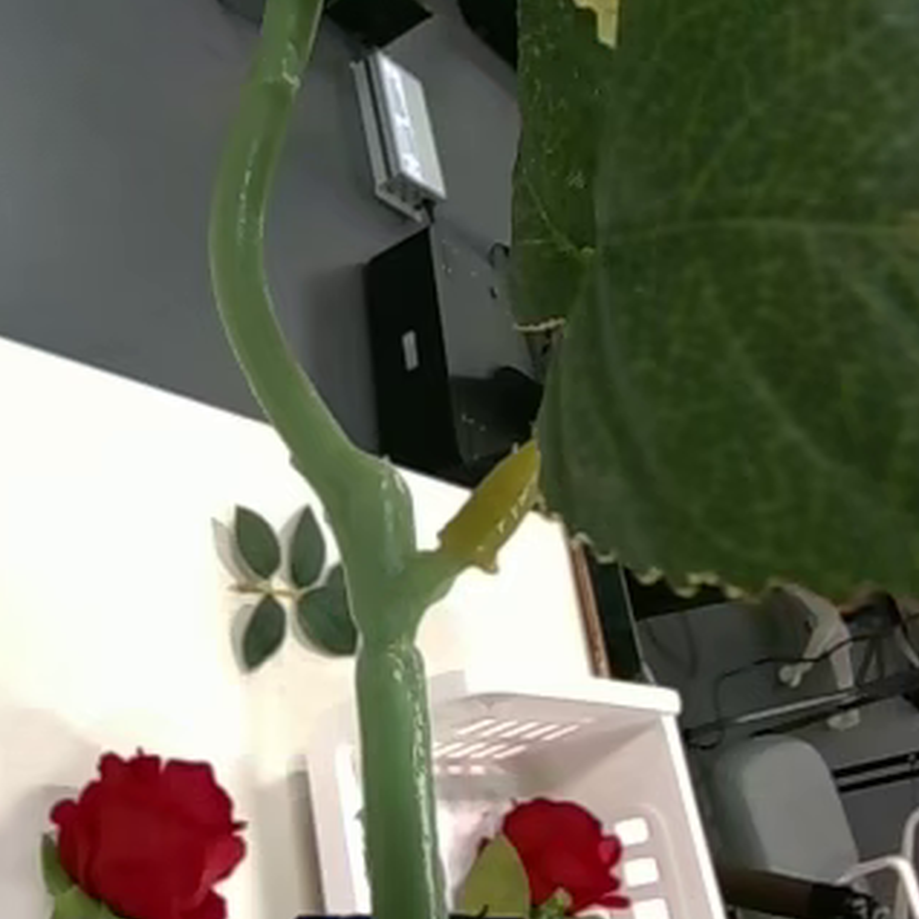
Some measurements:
The depth at the red flower at <143, 836> is 18.0 inches.
Width-wise, the red flower at <143, 836> comes in at 2.7 inches.
